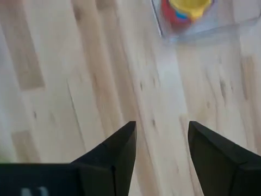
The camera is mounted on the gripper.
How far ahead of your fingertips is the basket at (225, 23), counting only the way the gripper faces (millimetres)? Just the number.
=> 277
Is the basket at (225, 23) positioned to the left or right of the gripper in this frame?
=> right
